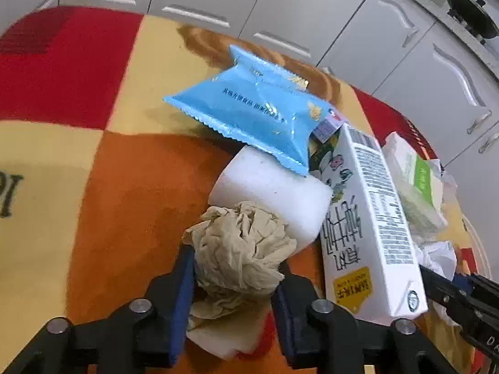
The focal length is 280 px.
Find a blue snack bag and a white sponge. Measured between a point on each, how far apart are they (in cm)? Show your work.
Blue snack bag: pixel (252, 103), depth ≈ 14.8 cm
White sponge: pixel (255, 177), depth ≈ 13.7 cm
Difference in the image plane ≈ 4.1 cm
Depth difference = 14.8 − 13.7 = 1.1 cm
Total distance = √(difference in the image plane² + depth difference²) = √(4.1² + 1.1²) = 4.2 cm
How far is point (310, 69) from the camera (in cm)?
29.9
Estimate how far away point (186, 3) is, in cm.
105.1
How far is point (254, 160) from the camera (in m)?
0.143
